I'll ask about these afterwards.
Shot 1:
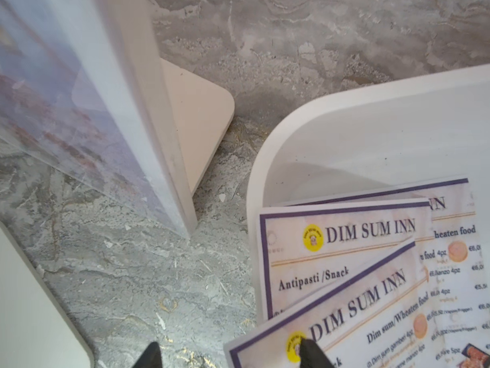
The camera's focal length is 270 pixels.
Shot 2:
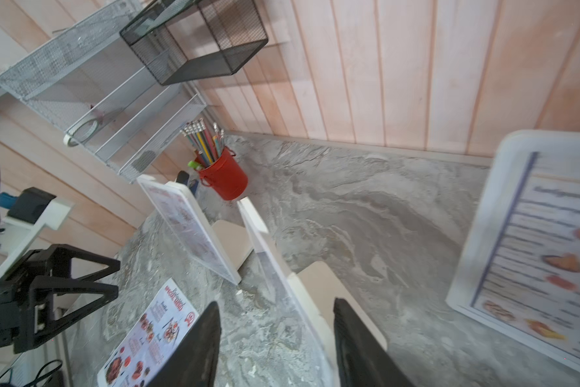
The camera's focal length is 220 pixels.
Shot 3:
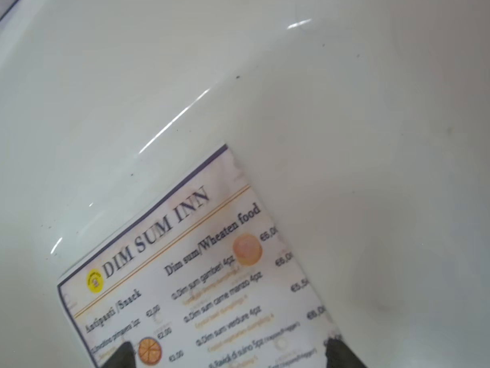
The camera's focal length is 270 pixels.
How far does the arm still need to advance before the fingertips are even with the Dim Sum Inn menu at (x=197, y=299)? 42 mm.
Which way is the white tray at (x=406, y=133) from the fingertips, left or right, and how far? Right 63 mm.
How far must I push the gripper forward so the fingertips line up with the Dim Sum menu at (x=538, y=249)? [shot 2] 85 mm.
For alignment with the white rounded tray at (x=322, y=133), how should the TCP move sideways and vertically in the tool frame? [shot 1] Right 46 mm and up 55 mm.
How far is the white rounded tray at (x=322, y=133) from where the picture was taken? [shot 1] 144 mm.
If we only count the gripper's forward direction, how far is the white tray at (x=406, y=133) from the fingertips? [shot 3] 38 mm.
